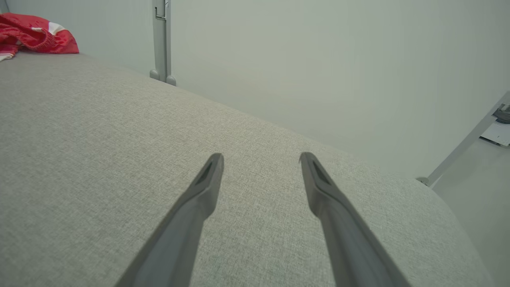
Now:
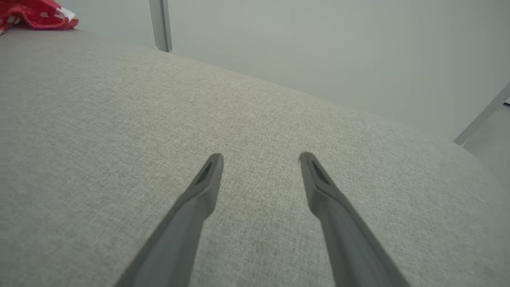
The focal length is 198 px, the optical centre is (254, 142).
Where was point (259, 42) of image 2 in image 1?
[252, 76]
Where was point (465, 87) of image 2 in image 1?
[435, 130]
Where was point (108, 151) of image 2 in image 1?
[107, 187]
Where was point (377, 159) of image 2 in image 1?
hidden
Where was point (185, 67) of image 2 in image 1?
[181, 103]
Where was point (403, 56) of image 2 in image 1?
[379, 99]
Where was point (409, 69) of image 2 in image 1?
[385, 111]
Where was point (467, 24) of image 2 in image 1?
[436, 76]
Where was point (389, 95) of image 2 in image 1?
[368, 133]
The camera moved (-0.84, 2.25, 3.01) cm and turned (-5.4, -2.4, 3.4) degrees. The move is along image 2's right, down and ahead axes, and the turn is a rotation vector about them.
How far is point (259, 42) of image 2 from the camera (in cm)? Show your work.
In image 1: (252, 76)
Lens distortion: small
Corrected for the turn = (252, 76) rotated by (5.4, 2.4, -3.4) degrees = (256, 55)
Parallax in y = 55 − 42 = 13 px
Pixels from centre = 55 − 142 = -87 px
Depth = (focal length × move down − pixels from centre × move ahead) / parallax = (198 × 2.25 − (-87) × 3.01) / 13 = (445.5 − (-261.87)) / 13 = 707.37 / 13 = 54.4 cm
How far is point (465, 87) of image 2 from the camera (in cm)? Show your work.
In image 1: (435, 130)
Lens distortion: too large to triangulate
Depth ≈ 43.1 cm
